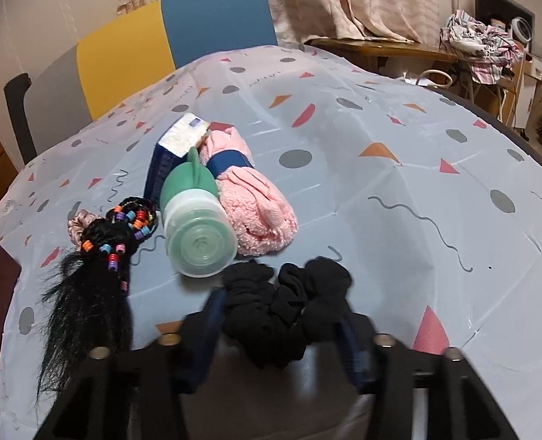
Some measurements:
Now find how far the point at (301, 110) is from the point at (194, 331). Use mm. Somewhere around 257 mm.
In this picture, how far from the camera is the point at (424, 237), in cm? I'd estimate 12.2 cm.
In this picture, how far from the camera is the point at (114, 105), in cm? That's 69.9 cm.
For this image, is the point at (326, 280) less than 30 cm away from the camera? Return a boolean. true
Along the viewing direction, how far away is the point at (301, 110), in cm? 26.4 cm or so.
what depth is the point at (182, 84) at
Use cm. Around 44.4 cm.
